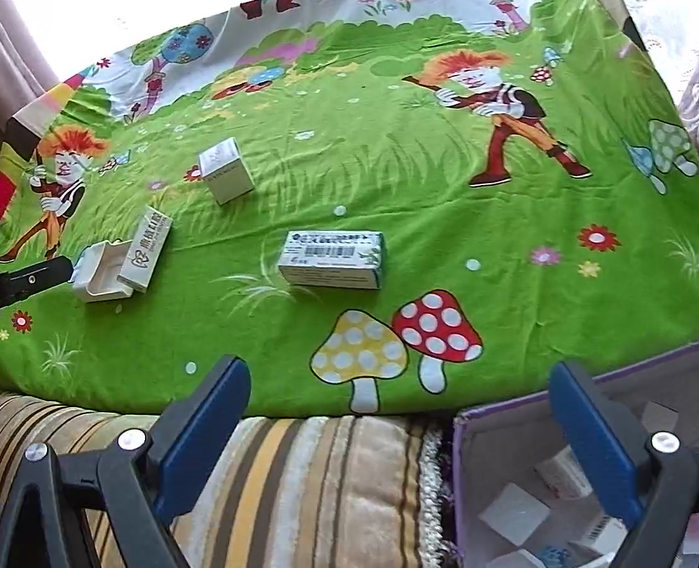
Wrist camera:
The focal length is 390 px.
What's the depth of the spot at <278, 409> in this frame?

about 256 mm

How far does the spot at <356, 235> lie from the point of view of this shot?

about 282 mm

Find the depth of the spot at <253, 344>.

about 284 mm

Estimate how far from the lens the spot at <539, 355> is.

about 232 mm

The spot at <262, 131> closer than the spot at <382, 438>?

nope

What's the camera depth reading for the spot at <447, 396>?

about 236 mm

